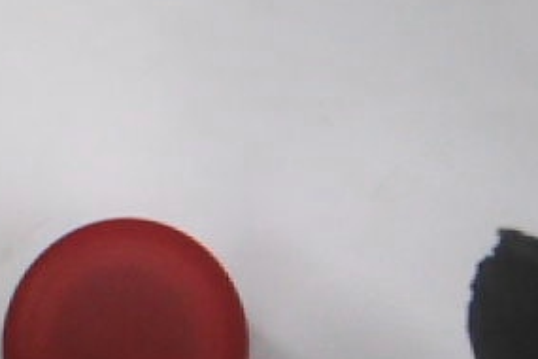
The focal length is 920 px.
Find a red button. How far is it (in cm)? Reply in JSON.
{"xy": [125, 335], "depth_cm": 14.4}
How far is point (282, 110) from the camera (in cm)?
23.7
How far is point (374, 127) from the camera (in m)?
0.235
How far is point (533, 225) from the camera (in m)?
0.226
